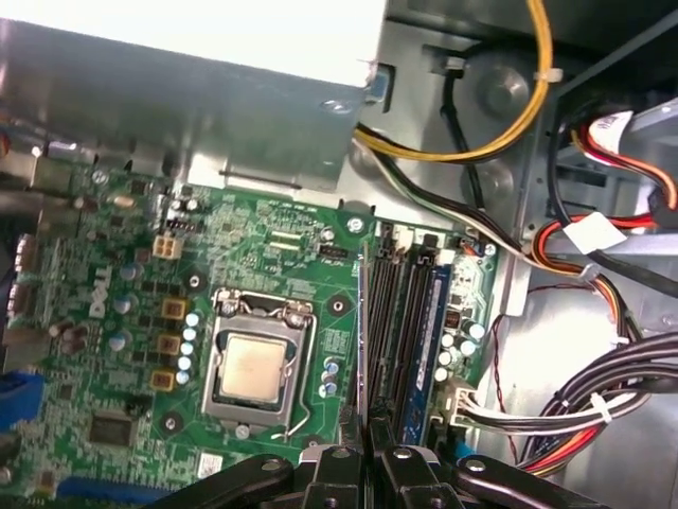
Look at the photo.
Looking at this photo, what's the depth of point 296,478?
10 cm.
How much is the distance from point 84,478 to point 212,235?
14 cm.
how far is it point 149,243 to point 353,484
17 cm.
Compare the depth of point 647,135 and point 84,478; which is closer to the camera?
Point 647,135.
the depth at point 353,484?
9 cm.
Estimate the camera's range to point 149,243.
21 cm.
